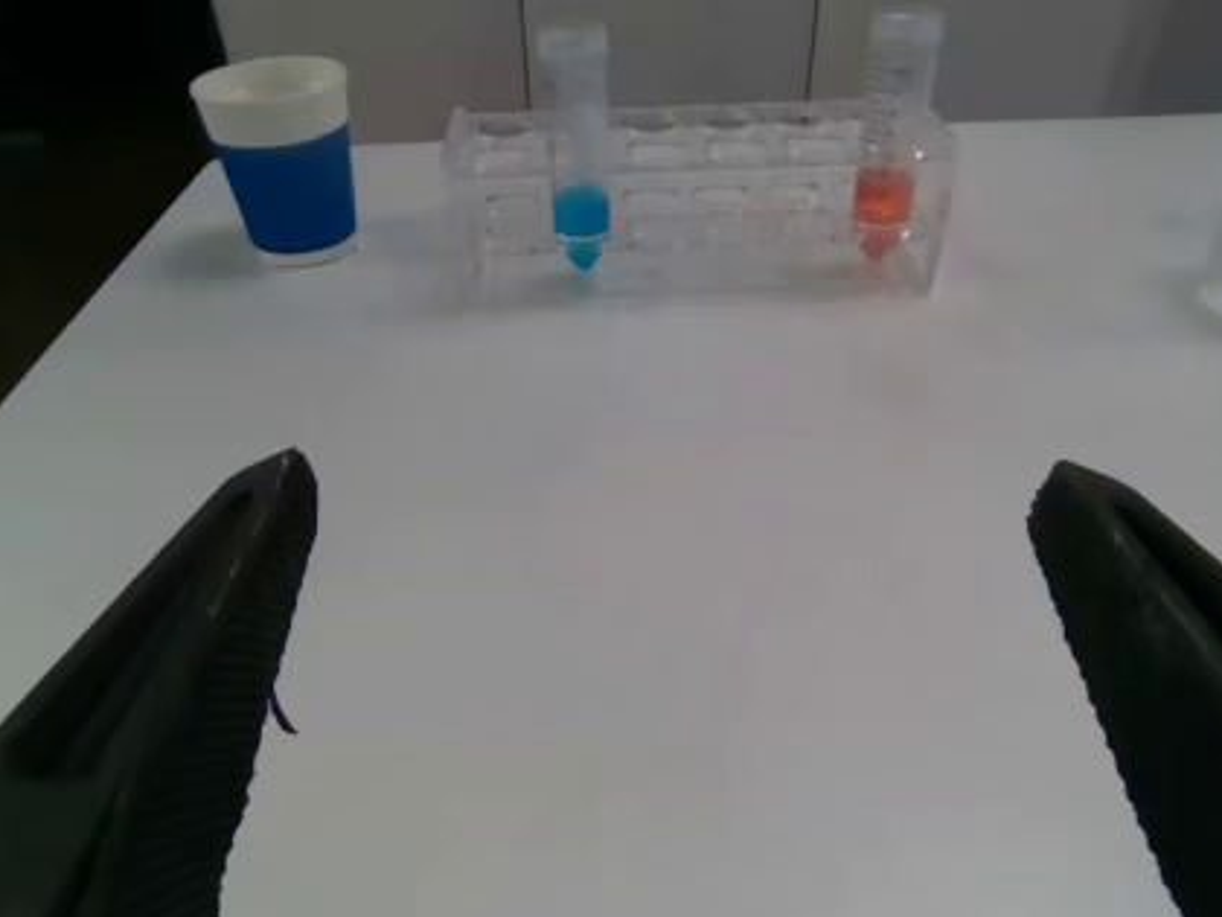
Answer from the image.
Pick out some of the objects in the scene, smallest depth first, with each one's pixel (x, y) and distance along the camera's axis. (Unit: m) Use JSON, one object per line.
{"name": "clear plastic test tube", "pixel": [906, 42], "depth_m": 0.405}
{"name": "clear plastic test tube", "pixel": [571, 56], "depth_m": 0.409}
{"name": "blue and white paper cup", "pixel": [277, 126], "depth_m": 0.458}

